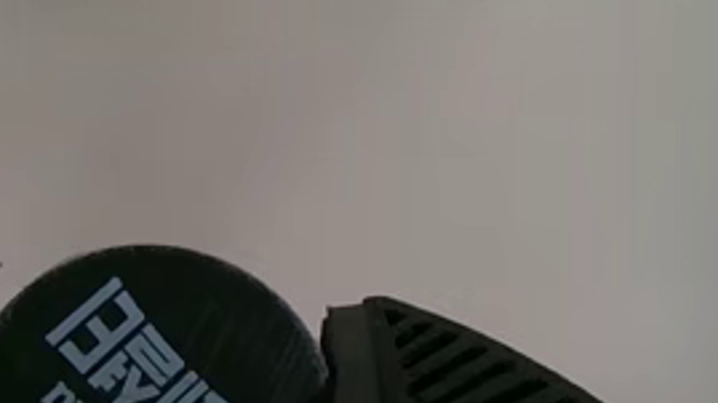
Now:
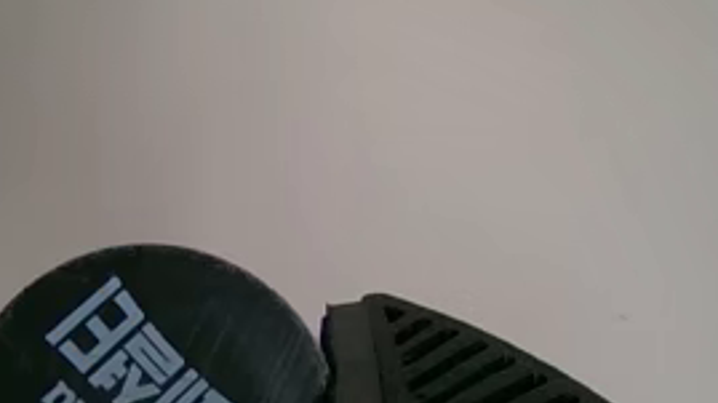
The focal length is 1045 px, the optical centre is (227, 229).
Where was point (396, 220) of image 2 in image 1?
[487, 97]
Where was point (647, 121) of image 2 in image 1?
[709, 105]
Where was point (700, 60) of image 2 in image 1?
out of view
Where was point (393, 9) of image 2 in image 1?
out of view
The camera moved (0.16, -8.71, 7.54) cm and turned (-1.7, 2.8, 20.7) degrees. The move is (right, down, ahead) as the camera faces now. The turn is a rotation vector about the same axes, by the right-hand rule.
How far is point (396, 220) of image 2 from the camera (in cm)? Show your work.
Same point in image 1: (487, 97)
Lens distortion: small
Without the rotation = (487, 97) rotated by (1.7, -2.8, -20.7) degrees = (367, -7)
Shift in y = -7 - 220 = -227 px
Pixels from centre = -7 - 229 = -236 px
Depth = (focal length · move down - pixels from centre · move ahead) / shift = (1045 · (-8.71) - (-236) · 7.54) / (-227) = (-9101.95 - (-1779.44)) / (-227) = -7322.51 / (-227) = 32.3 cm
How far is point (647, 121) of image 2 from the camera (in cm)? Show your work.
Same point in image 1: (709, 105)
Lens distortion: small
Without the rotation = (709, 105) rotated by (1.7, -2.8, -20.7) degrees = (573, -75)
Shift in y = -75 - 121 = -196 px
Pixels from centre = -75 - 229 = -304 px
Depth = (focal length · move down - pixels from centre · move ahead) / shift = (1045 · (-8.71) - (-304) · 7.54) / (-196) = (-9101.95 - (-2292.16)) / (-196) = -6809.79 / (-196) = 34.7 cm
